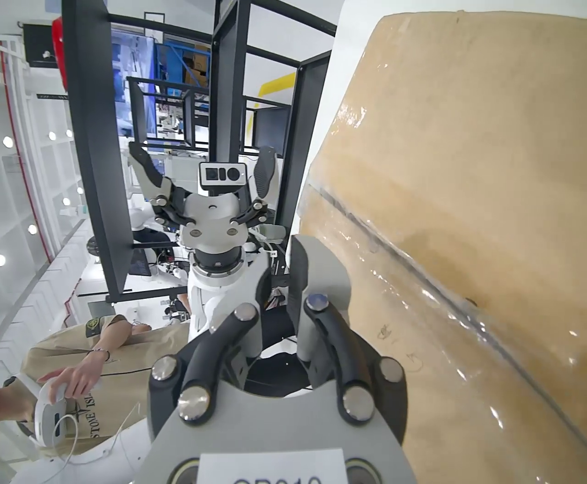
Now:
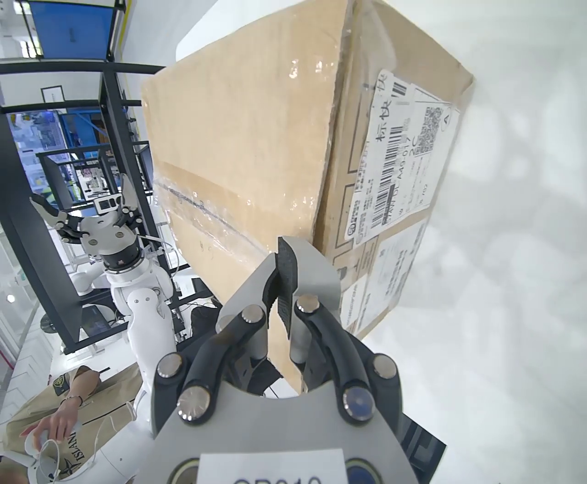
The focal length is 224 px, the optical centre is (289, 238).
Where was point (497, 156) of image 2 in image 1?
out of view
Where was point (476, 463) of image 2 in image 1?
out of view
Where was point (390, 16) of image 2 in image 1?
out of view
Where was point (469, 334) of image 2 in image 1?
out of view
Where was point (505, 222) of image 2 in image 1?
out of view
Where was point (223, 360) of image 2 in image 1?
on the gripper
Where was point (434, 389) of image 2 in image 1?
out of view
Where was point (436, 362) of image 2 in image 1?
out of view
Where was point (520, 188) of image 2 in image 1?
out of view
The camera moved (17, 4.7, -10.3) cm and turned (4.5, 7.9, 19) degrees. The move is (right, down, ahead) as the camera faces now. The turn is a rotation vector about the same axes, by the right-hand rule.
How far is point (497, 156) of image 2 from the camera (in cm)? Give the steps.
Match in image 1: out of view, so can't triangulate
Depth ~ 16.2 cm
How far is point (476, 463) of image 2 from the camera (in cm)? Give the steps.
Match in image 1: out of view, so can't triangulate
Depth ~ 24.6 cm
